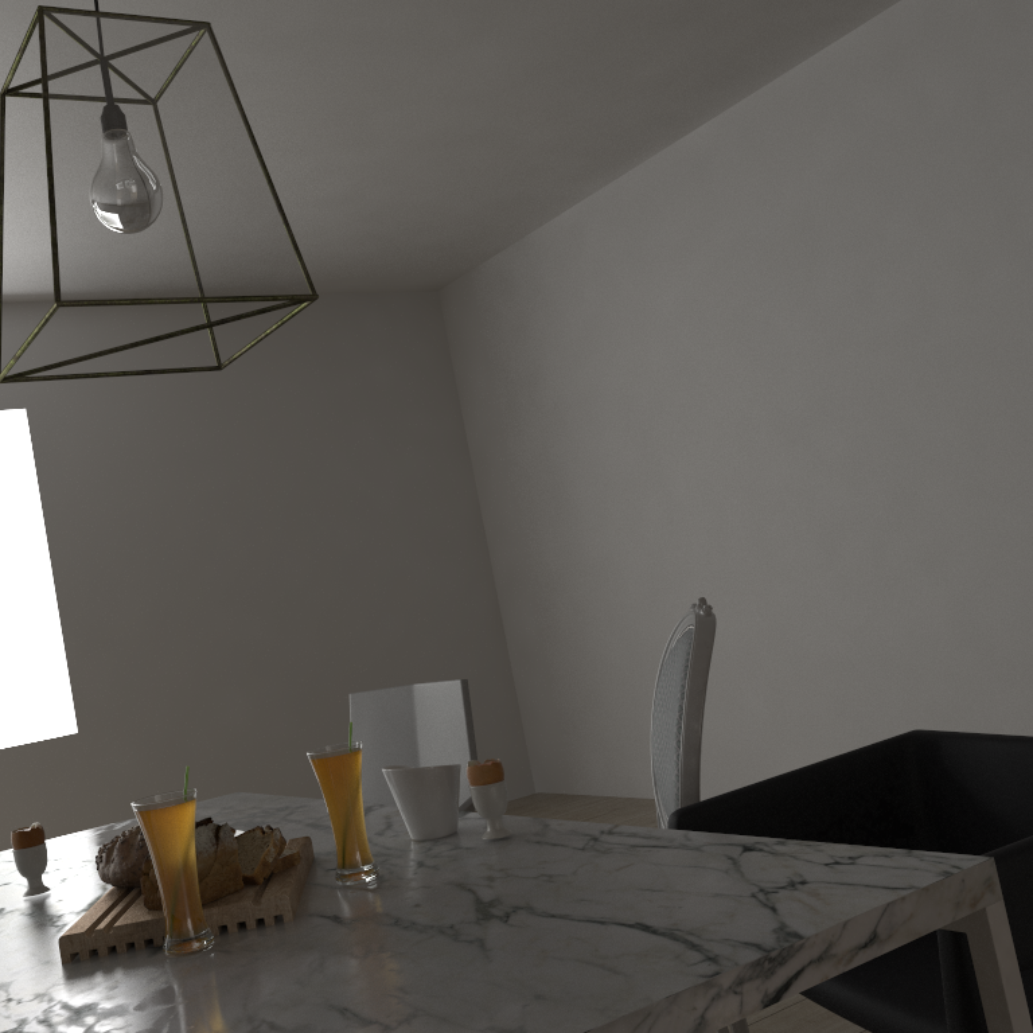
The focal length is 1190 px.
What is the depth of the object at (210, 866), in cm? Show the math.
Edge pixels: (141, 876), (242, 876)
Physical size ≈ 11.8 cm
Apparent size = 242 - 141 = 101 px
Depth = focal length · physical size / apparent size = 1190 · 11.8 / 101 = 139.0 cm
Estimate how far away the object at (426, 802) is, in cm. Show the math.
Edge pixels: (382, 773), (461, 773)
Physical size ≈ 11.3 cm
Apparent size = 461 - 382 = 79 px
Depth = focal length · physical size / apparent size = 1190 · 11.3 / 79 = 170.2 cm
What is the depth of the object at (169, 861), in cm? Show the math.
Edge pixels: (161, 795), (197, 951)
Physical size ≈ 17.1 cm
Apparent size = √((197 - 161)² + (951 - 795)²) = 160 px
Depth = focal length · physical size / apparent size = 1190 · 17.1 / 160 = 127.2 cm
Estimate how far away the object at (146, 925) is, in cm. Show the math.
Edge pixels: (59, 943), (308, 875)
Physical size ≈ 32.4 cm
Apparent size = √((308 - 59)² + (943 - 875)²) = 258 px
Depth = focal length · physical size / apparent size = 1190 · 32.4 / 258 = 149.4 cm
